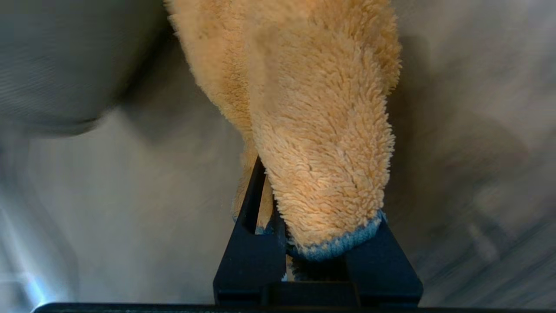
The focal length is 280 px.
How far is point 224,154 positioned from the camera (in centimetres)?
26.3

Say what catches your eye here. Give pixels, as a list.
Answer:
- fluffy cloth (321, 130)
